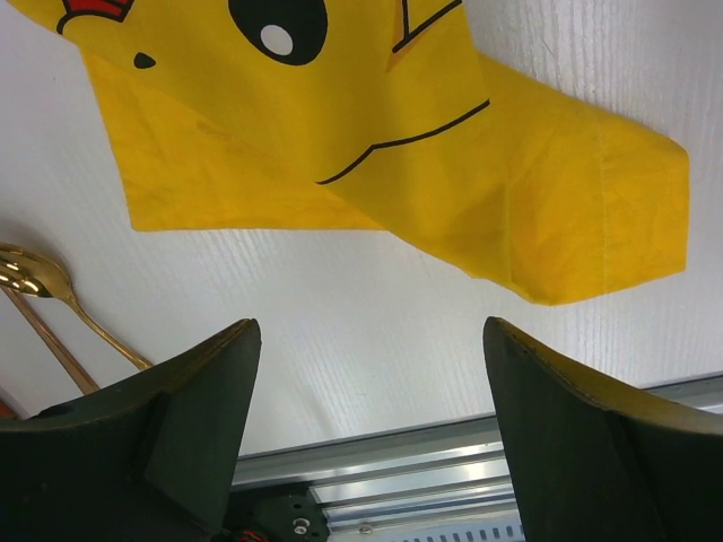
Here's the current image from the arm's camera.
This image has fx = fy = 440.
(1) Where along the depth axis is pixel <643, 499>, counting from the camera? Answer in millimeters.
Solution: 62
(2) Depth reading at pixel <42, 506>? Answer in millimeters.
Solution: 56
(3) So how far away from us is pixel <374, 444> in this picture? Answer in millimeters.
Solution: 312
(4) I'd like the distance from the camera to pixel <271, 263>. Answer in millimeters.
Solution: 234
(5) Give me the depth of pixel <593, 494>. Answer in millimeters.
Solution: 74
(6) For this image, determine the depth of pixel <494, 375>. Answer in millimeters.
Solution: 135
